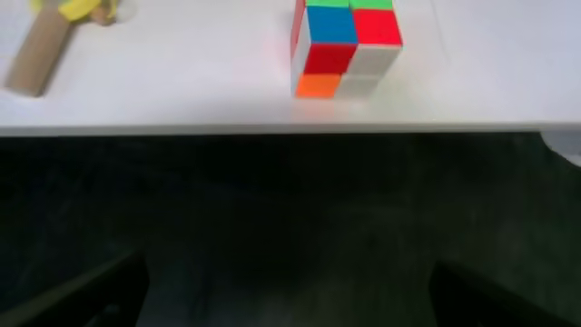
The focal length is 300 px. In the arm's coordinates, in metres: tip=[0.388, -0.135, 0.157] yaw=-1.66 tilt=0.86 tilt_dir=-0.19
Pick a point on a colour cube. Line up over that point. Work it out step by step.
Colour cube: pixel (343, 41)
Where the gripper would land: (268, 269)
Offset right in the image ≈ 0.026 m
Offset up in the image ≈ 0.105 m
Image right, in the arm's axes = (cos(yaw), sin(yaw)) = (cos(-1.66), sin(-1.66)) = (-0.089, -0.996)
Image up, in the arm's axes = (-sin(yaw), cos(yaw)) = (0.996, -0.089)
Move = offset right × image right + offset up × image up = 0.026 × (-0.089, -0.996) + 0.105 × (0.996, -0.089) = (0.102, -0.035) m
Target = tip + move = (0.388, -0.135) + (0.102, -0.035) = (0.490, -0.170) m
Length of the move = √(0.102² + (-0.035)²) = 0.108 m
Lined up already (within 0.02 m)? 0.108 ≥ 0.02, so no
